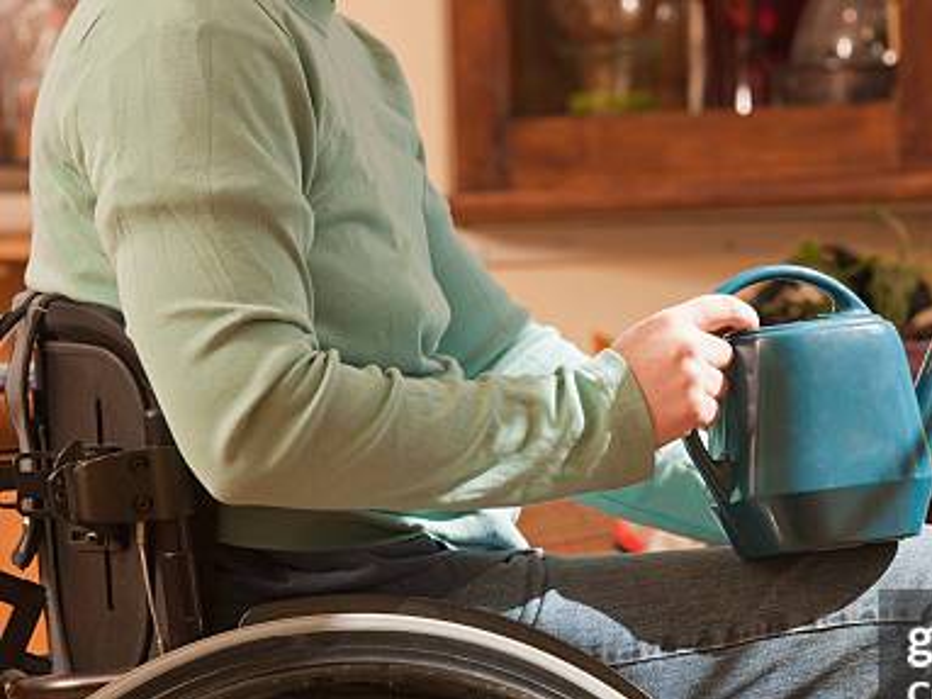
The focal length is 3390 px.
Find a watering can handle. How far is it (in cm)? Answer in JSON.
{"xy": [743, 283], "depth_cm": 240.0}
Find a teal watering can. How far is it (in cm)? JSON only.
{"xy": [828, 425], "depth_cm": 233.8}
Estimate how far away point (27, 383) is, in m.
2.275
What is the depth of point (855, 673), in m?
2.356
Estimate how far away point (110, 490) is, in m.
2.237
